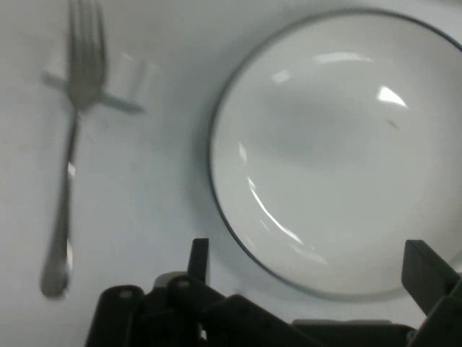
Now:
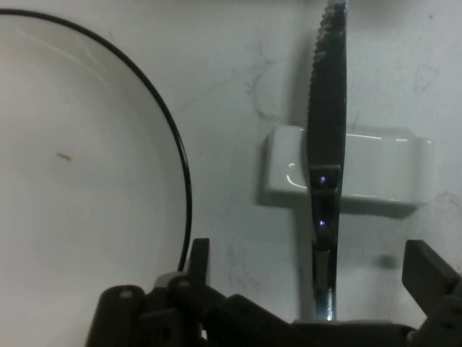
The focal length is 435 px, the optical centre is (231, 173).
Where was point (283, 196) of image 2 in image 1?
out of view
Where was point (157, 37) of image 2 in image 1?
out of view
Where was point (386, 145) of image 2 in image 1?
out of view
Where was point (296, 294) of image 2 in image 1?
out of view
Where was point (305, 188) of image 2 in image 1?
out of view
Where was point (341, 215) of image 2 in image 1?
out of view
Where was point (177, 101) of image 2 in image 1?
out of view
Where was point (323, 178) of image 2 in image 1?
out of view
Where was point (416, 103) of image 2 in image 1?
out of view
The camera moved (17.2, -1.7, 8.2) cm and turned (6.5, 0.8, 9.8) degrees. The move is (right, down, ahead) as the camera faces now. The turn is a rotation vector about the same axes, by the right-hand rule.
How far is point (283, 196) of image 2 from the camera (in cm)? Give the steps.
Same point in image 1: out of view, so can't triangulate
Depth by eye ≈ 20.8 cm
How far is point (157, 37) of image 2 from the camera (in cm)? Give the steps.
Same point in image 1: out of view, so can't triangulate
Depth by eye ≈ 22.0 cm
